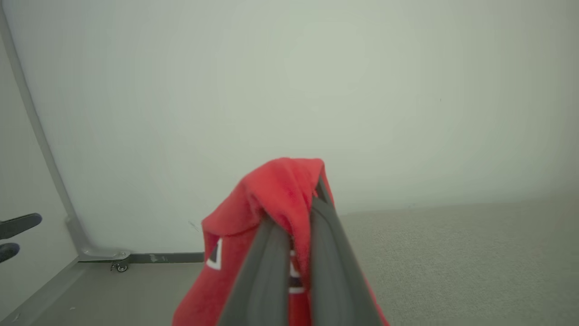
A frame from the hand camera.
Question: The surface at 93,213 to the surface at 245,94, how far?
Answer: 83.0 centimeters

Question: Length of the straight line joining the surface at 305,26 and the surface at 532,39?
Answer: 66.7 centimeters

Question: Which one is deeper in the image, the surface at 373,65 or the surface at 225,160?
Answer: the surface at 225,160

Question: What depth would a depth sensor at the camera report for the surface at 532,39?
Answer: 61.3 centimeters

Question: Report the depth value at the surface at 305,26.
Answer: 64.3 centimeters

